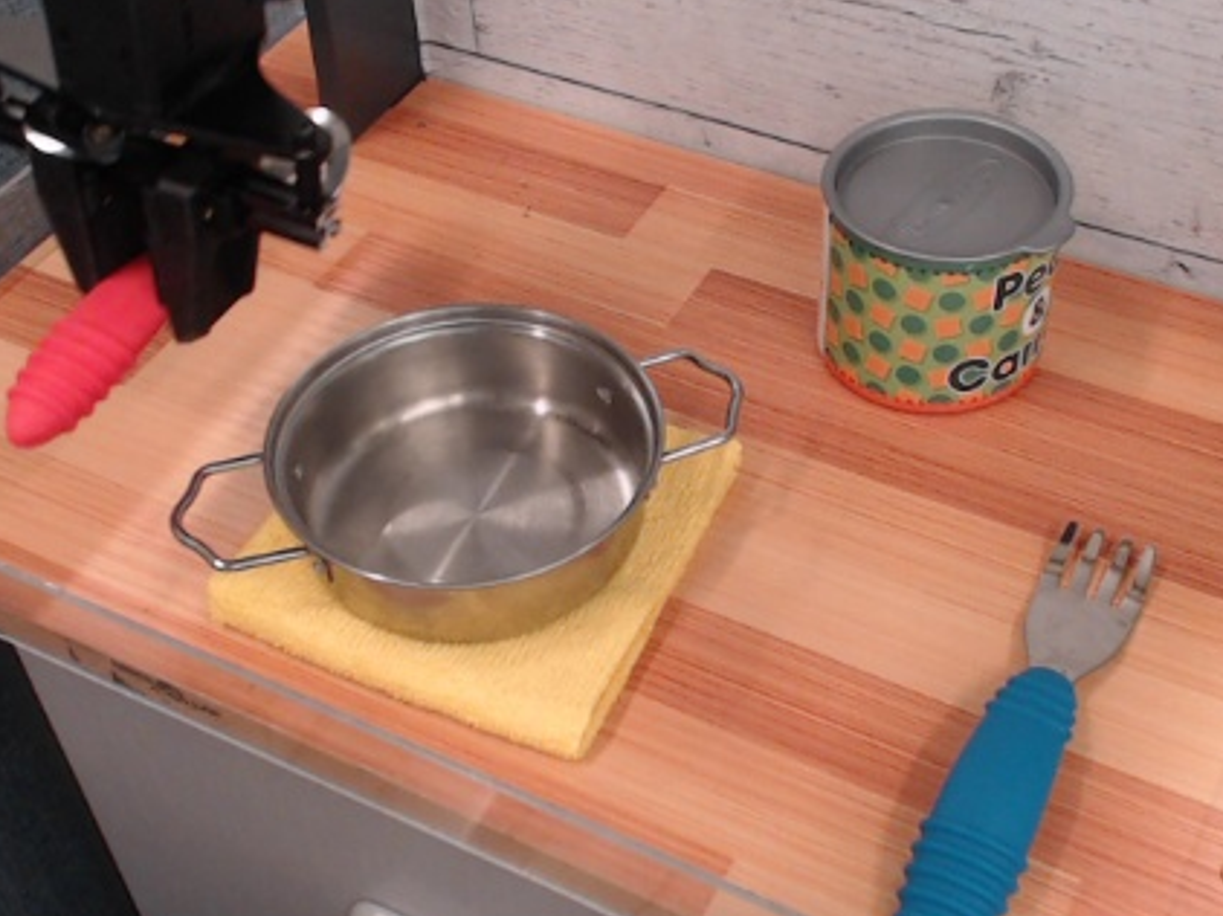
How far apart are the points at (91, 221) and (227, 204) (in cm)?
4.0
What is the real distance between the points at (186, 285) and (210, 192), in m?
0.029
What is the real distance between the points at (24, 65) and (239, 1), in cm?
5.2
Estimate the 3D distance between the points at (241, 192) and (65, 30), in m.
0.052
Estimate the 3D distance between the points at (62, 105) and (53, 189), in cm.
2.0
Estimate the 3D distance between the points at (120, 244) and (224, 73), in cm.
5.9
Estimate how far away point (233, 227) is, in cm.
42.6
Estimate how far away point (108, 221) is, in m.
0.441
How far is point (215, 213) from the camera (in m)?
0.416
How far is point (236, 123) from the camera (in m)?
0.403
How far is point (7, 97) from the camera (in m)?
0.436
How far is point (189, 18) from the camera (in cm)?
40.1
